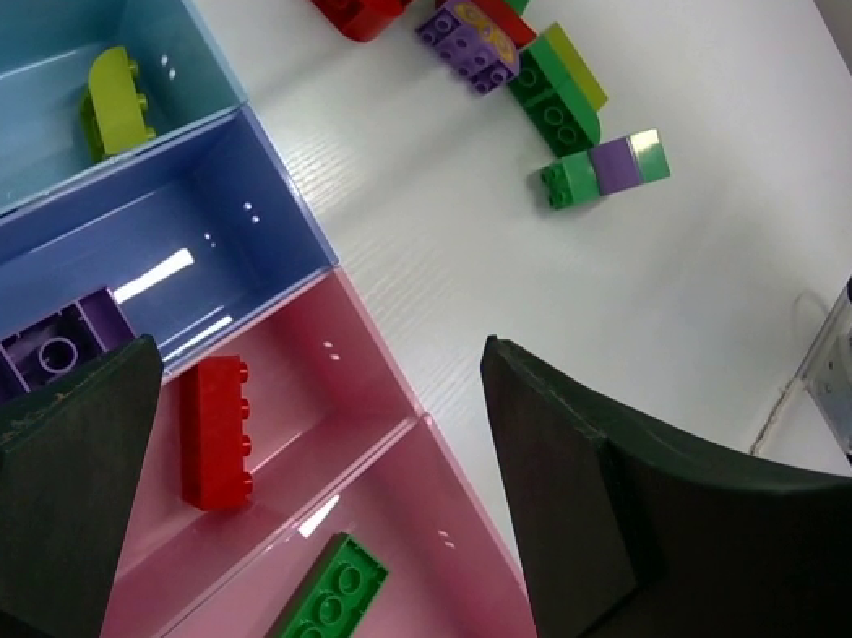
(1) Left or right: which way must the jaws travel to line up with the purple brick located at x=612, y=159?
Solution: right
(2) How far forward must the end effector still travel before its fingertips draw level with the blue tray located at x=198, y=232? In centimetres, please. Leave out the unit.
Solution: 13.4
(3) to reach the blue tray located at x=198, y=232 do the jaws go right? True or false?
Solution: false
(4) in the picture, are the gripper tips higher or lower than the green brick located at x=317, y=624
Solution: higher
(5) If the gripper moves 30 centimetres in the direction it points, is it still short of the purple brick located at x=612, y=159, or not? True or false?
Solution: false
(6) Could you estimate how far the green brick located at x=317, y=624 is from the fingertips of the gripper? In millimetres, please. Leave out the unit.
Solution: 211
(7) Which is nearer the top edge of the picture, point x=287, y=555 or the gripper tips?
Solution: the gripper tips
